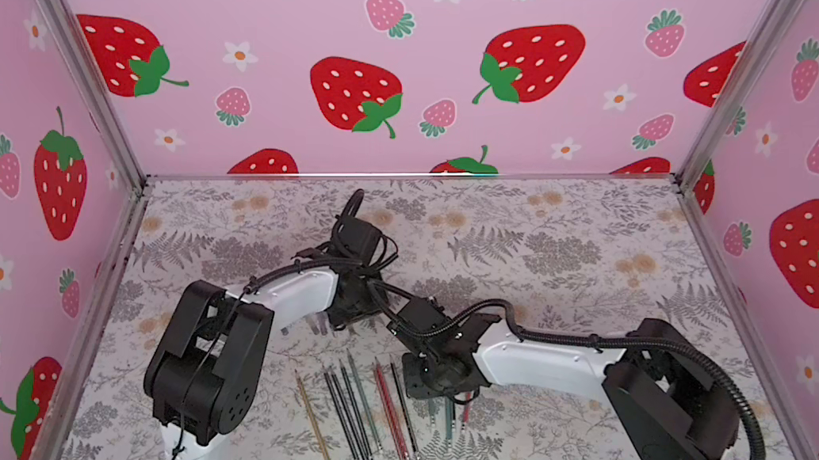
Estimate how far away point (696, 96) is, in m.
1.133
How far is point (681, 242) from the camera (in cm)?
113.7
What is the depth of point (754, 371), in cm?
96.2
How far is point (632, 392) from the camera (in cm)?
49.3
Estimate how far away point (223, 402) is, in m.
0.535
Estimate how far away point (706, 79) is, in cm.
109.4
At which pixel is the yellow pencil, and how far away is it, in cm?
(303, 389), 94.1 cm
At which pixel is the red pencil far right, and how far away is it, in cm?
(399, 437), 88.7 cm
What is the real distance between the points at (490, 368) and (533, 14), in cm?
64.5
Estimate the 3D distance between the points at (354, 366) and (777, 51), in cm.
91.3
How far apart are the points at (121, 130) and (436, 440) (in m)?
0.847
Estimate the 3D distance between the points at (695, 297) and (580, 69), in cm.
46.9
